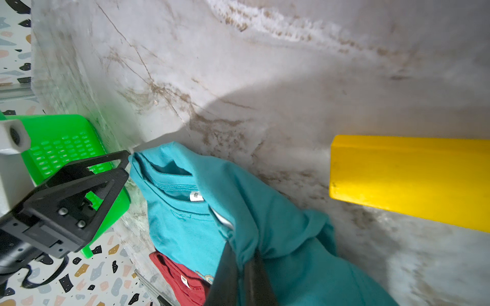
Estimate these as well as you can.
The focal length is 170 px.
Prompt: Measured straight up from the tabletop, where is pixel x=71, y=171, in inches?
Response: It's 2.6 inches up.

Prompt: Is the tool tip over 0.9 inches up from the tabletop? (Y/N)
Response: Y

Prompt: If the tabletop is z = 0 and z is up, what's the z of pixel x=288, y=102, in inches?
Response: It's 0.0 inches up.

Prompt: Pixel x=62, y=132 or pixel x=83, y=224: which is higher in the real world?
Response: Pixel x=83, y=224 is higher.

